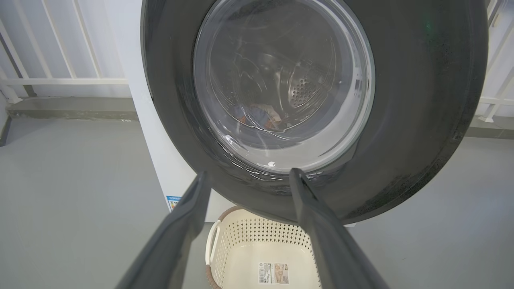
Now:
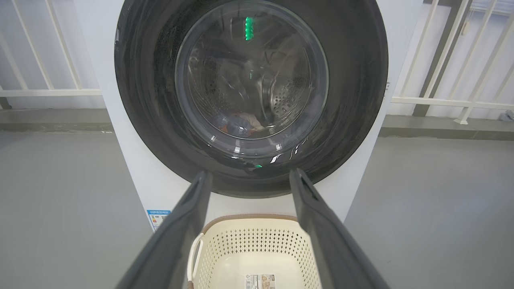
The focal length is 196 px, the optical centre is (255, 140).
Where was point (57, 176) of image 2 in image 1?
[80, 161]
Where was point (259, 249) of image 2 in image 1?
[273, 238]
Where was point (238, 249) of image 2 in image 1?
[252, 238]
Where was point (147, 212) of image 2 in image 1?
[167, 198]
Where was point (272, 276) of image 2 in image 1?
[285, 265]
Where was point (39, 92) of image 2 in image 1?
[63, 80]
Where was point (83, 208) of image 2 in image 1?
[105, 192]
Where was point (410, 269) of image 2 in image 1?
[425, 267]
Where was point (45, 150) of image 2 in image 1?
[68, 136]
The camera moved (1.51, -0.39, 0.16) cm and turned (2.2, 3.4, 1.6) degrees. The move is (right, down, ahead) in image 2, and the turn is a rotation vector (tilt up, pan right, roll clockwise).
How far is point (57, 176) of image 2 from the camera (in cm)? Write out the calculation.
Same point in image 1: (80, 161)
Lens distortion: too large to triangulate
Depth ≈ 77.7 cm
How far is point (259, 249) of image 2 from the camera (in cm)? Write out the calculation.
Same point in image 1: (273, 238)
Lens distortion: small
With the camera's turn undone = (273, 238) rotated by (-2.2, -3.4, -1.6) degrees = (264, 247)
Disparity in x = 264 − 259 = 5 px, too small to triangulate
Depth ≈ 53.8 cm
